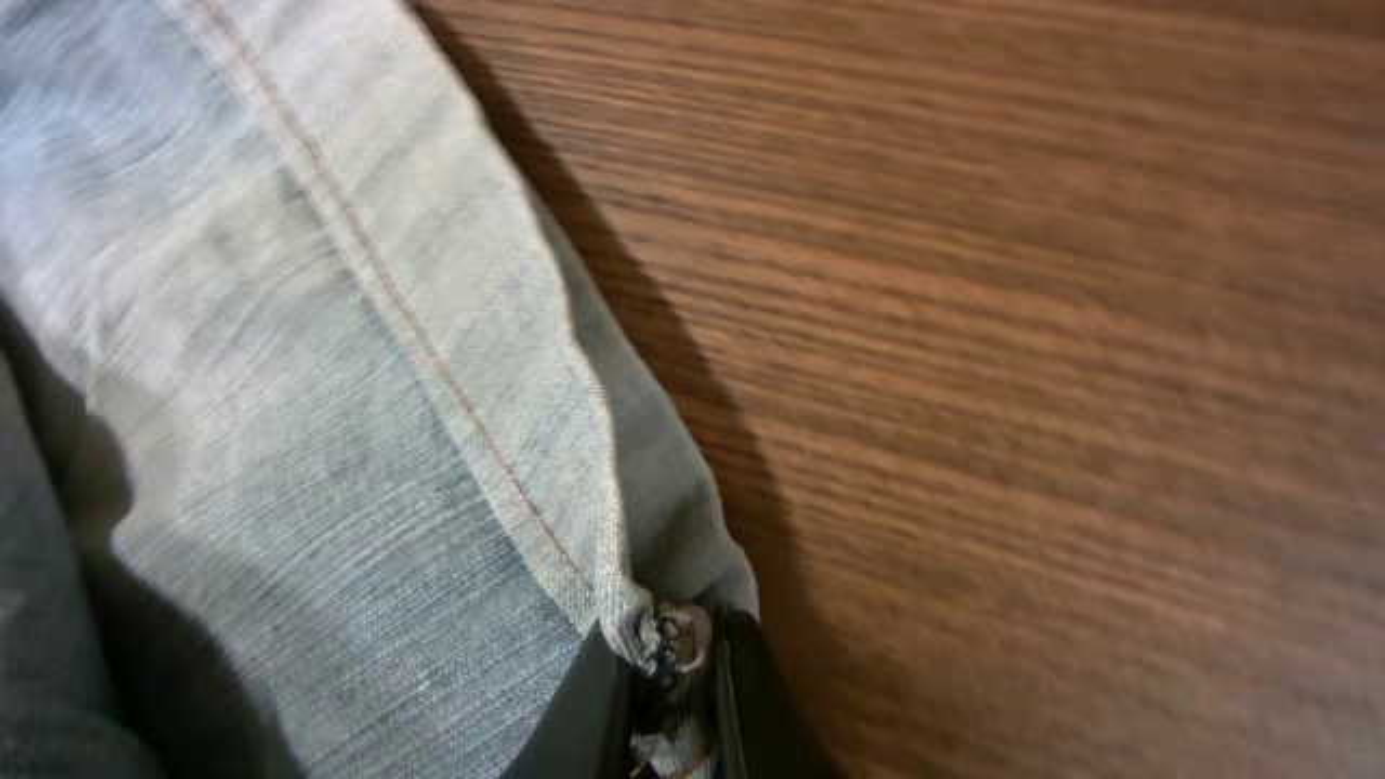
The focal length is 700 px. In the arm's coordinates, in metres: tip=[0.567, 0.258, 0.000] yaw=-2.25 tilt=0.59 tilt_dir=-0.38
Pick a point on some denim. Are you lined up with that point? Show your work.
Denim: pixel (358, 474)
Where the gripper would land: (697, 630)
Offset right in the picture ≈ -0.059 m
Offset up in the picture ≈ 0.022 m
Picture right, in the arm's axes = (cos(yaw), sin(yaw)) = (cos(-2.25), sin(-2.25)) = (-0.628, -0.778)
Picture up, in the arm's axes = (-sin(yaw), cos(yaw)) = (0.778, -0.628)
Move = offset right × picture right + offset up × picture up = -0.059 × (-0.628, -0.778) + 0.022 × (0.778, -0.628) = (0.054, 0.032) m
Target = tip + move = (0.567, 0.258) + (0.054, 0.032) = (0.621, 0.290) m
Distance to move = √(0.054² + 0.032²) = 0.063 m
Lined up (within 0.02 m)? 0.063 ≥ 0.02, so no
